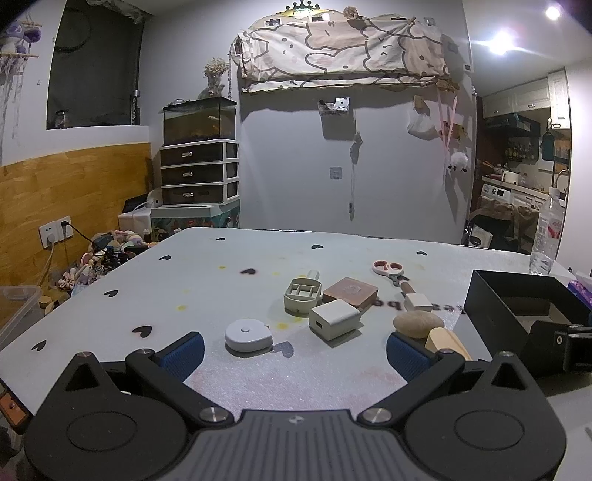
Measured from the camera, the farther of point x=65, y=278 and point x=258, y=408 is point x=65, y=278.
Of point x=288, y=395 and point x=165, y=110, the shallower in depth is point x=288, y=395.
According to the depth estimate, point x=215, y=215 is 43.2 inches from the camera.
